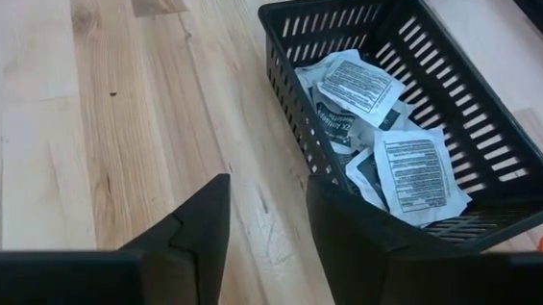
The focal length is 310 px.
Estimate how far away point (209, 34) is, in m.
0.232
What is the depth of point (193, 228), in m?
0.067
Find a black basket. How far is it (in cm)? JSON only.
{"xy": [381, 22], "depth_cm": 21.7}
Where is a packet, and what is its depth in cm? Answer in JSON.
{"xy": [426, 198], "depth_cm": 17.6}
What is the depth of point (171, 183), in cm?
17.9
